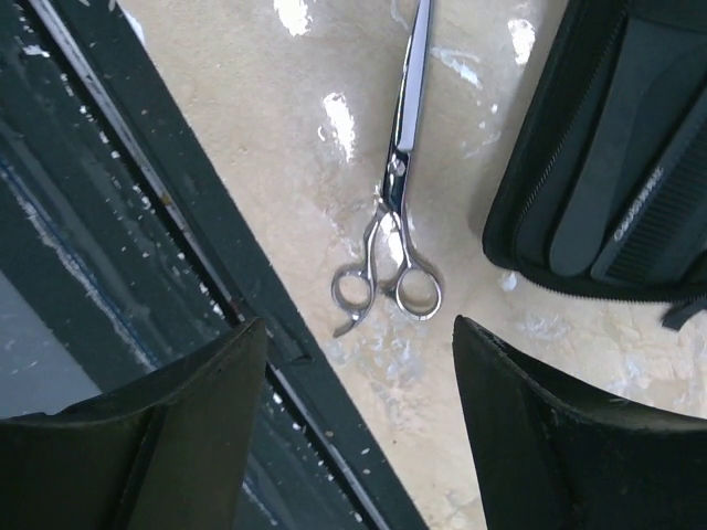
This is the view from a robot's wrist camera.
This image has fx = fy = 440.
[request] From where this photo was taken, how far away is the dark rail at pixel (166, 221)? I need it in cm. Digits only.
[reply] 22.4
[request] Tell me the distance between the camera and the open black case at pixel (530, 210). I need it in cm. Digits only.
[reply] 17.0
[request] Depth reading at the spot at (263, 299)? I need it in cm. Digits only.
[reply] 23.9
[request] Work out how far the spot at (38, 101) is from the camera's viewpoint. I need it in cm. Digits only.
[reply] 20.2
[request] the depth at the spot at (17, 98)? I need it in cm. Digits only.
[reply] 20.3
